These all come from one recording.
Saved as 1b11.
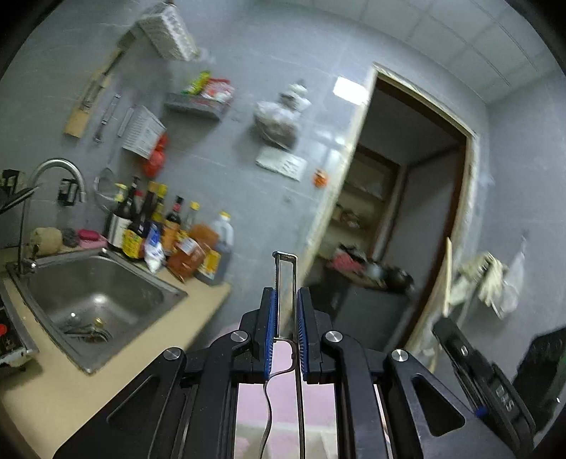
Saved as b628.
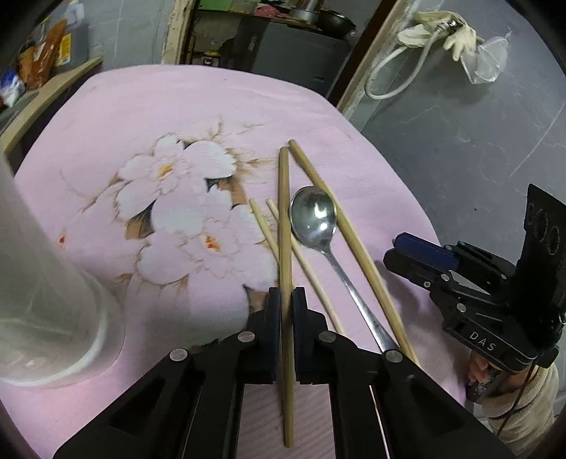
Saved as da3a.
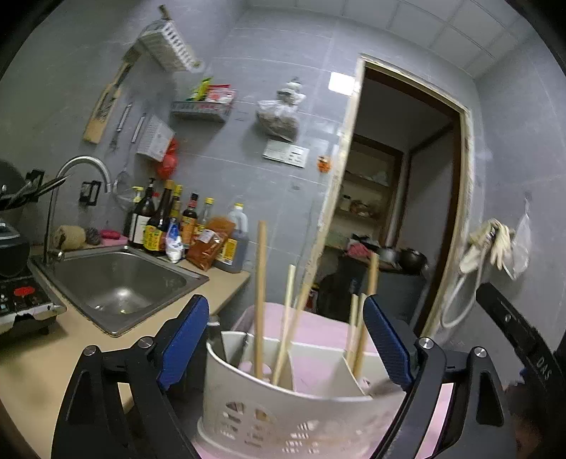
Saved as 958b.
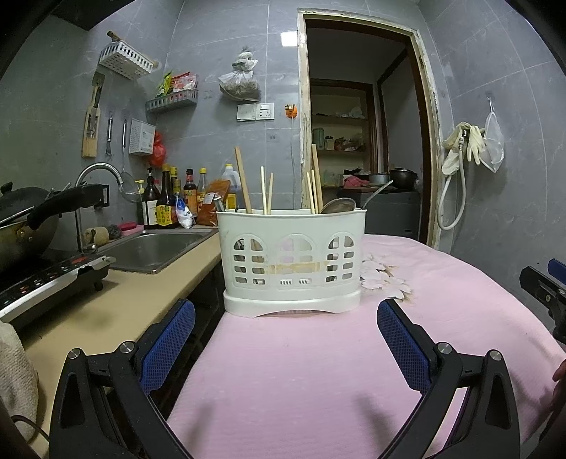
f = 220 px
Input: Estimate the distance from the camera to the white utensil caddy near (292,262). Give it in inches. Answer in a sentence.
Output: It's about 9.5 inches away.
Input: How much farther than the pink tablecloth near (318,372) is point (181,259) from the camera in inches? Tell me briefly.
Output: Roughly 11.5 inches.
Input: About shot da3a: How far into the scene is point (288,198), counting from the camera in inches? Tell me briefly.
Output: Depth: 33.7 inches.
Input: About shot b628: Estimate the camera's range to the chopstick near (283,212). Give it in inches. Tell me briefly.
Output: Approximately 6.3 inches.
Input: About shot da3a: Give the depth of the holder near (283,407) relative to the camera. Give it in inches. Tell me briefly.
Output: Depth: 4.2 inches.
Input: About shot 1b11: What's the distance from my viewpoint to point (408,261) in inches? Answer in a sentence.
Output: The camera is 57.3 inches from point (408,261).
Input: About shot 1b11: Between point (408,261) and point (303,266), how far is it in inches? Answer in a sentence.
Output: That's roughly 42.8 inches.
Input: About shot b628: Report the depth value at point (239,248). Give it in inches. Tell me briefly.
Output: Depth: 5.3 inches.
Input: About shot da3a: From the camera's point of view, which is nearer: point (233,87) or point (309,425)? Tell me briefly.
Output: point (309,425)
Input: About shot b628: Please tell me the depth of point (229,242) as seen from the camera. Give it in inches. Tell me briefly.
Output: Maybe 5.3 inches.
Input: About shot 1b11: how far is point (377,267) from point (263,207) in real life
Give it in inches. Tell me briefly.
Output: roughly 42.8 inches
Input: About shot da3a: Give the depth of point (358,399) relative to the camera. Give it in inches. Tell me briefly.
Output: 4.2 inches.
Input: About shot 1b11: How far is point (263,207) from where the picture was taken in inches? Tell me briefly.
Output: 31.6 inches.
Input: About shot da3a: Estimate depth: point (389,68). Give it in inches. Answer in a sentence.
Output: It's about 33.0 inches away.
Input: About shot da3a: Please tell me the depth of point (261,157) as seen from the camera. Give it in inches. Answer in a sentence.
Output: It's about 33.7 inches away.
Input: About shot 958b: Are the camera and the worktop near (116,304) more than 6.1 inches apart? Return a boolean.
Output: True
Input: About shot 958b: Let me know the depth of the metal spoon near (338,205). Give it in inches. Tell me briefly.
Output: Looks like 9.2 inches.
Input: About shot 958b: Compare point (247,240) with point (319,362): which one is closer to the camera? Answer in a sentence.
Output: Point (319,362) is in front.
